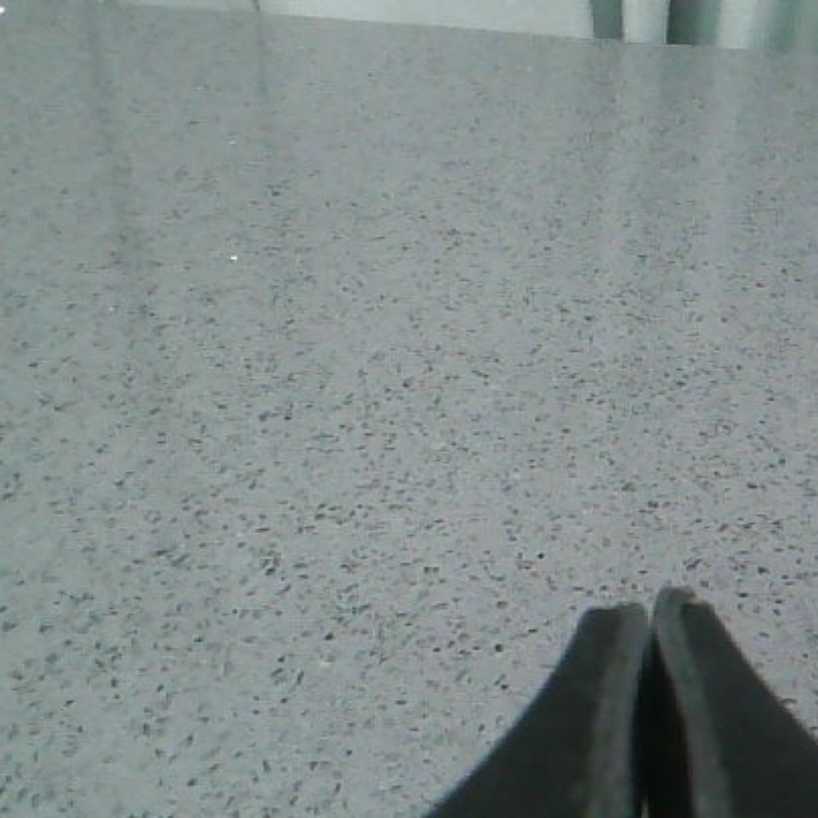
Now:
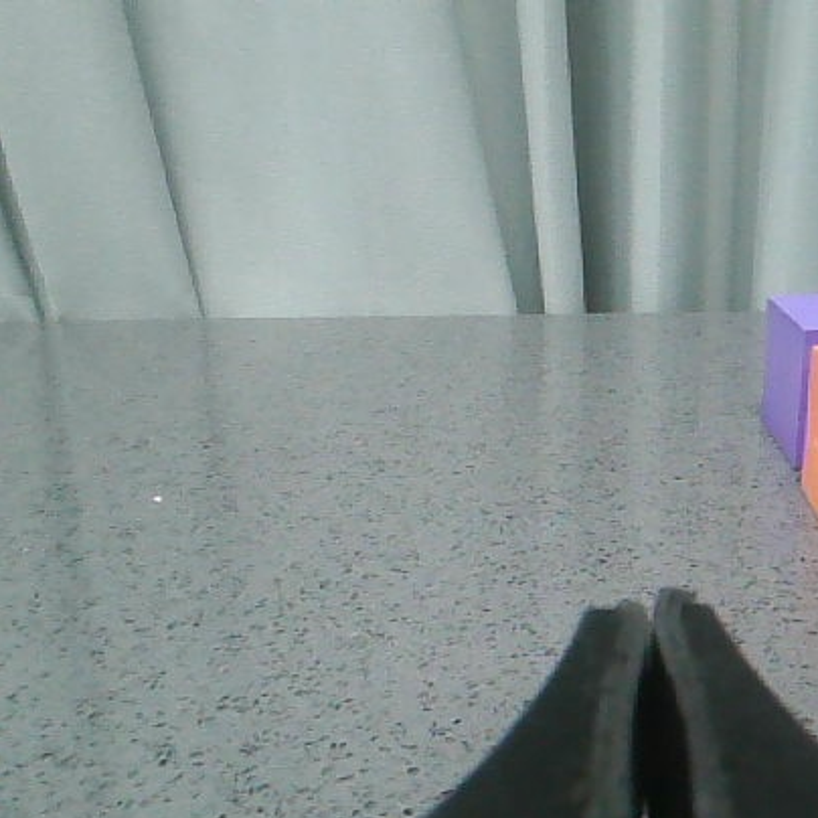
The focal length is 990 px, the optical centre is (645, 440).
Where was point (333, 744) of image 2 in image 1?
[424, 570]
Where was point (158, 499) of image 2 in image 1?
[235, 257]
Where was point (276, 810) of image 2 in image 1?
[379, 633]
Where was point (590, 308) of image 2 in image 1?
[672, 35]
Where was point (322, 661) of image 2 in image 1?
[412, 473]
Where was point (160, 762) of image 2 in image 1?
[269, 570]
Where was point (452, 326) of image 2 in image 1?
[524, 50]
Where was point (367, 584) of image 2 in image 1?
[449, 386]
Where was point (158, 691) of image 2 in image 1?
[258, 491]
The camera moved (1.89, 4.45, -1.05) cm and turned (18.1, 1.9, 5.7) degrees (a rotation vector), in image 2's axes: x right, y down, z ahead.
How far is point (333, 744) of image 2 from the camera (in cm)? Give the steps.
Same point in image 1: (424, 570)
Lens distortion: small
Without the rotation = (424, 570) rotated by (-18.1, -1.9, -5.7) degrees = (397, 943)
Parallax in y = 943 - 744 = 199 px
Pixels from centre = 943 - 440 = 503 px
Depth = (focal length * move down - pixels from centre * move ahead) / parallax = (990 * 4.45 - 503 * (-1.05)) / 199 = (4405.5 - (-528.15)) / 199 = 4933.65 / 199 = 24.8 cm
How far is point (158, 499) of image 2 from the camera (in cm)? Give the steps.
Same point in image 1: (235, 257)
Lens distortion: small
Without the rotation = (235, 257) rotated by (-18.1, -1.9, -5.7) degrees = (196, 616)
Parallax in y = 616 - 499 = 117 px
Pixels from centre = 616 - 440 = 176 px
Depth = (focal length * move down - pixels from centre * move ahead) / parallax = (990 * 4.45 - 176 * (-1.05)) / 117 = (4405.5 - (-184.8)) / 117 = 4590.3 / 117 = 39.2 cm
